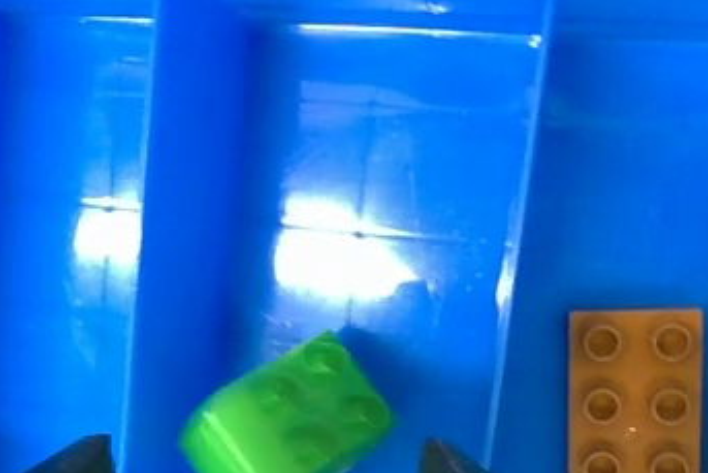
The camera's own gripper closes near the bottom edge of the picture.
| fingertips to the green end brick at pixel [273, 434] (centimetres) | 5 |
